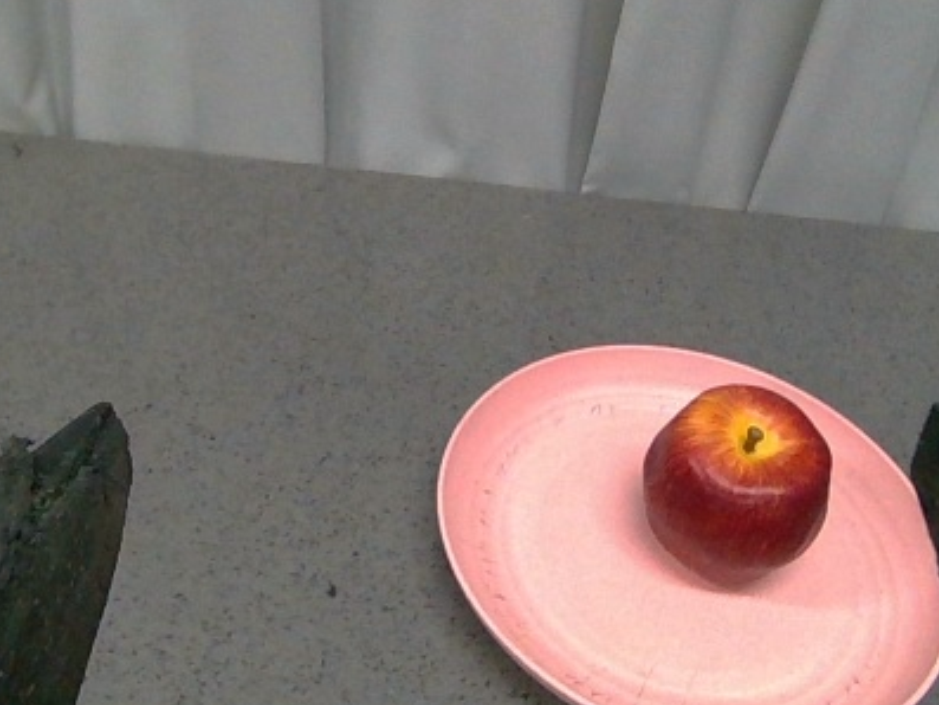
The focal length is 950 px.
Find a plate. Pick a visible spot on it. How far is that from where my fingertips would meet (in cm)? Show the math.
Where the fingertips would meet: pixel (520, 434), depth ≈ 10.2 cm
Plate: pixel (800, 663), depth ≈ 39.0 cm
Forward = object depth − fingertip depth = 39.0 − 10.2 = 28.8 cm
Right of the fingertips ≈ 14.6 cm
Down from the fingertips ≈ 14.8 cm
Distance = √(forward² + right² + down²) = √(28.8² + 14.6² + 14.8²) = 35.5 cm
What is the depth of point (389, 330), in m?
0.571
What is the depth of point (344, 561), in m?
0.424
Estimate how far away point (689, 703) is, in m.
0.372
